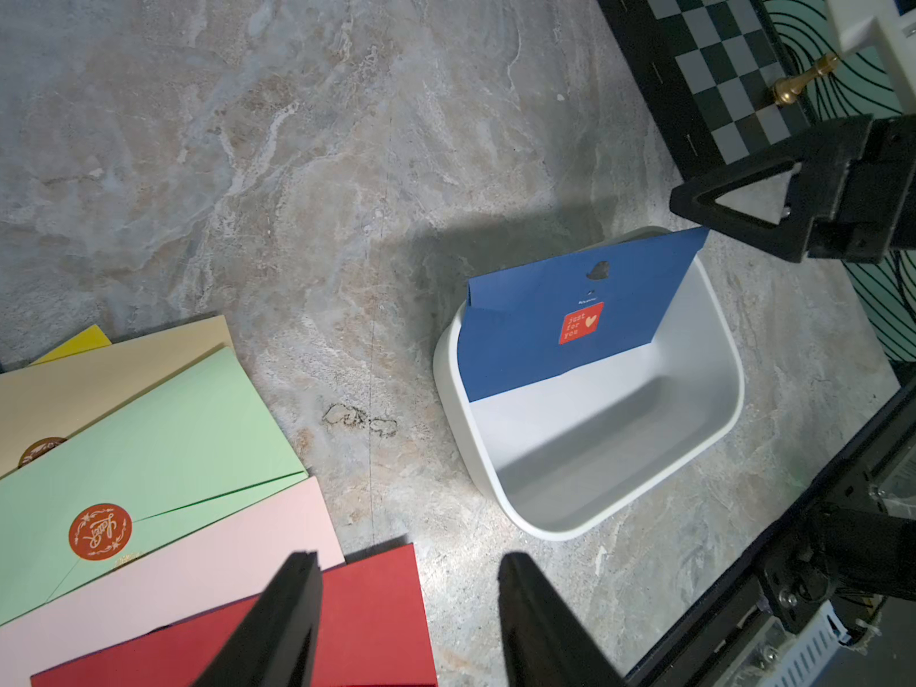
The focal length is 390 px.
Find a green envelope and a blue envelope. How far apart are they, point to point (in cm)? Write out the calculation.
Green envelope: at (188, 454), depth ≈ 24.6 cm
Blue envelope: at (555, 313), depth ≈ 27.5 cm
Difference across the image ≈ 26.0 cm
Depth difference = 27.5 - 24.6 = 2.9 cm
Straight-line distance = √(difference across the image² + depth difference²) = √(26.0² + 2.9²) = 26.2 cm
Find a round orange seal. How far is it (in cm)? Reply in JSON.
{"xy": [101, 530], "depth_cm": 23.0}
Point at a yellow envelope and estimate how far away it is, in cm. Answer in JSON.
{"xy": [78, 387], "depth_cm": 23.6}
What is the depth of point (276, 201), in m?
0.290
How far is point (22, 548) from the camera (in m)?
0.218
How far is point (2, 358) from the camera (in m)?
0.228
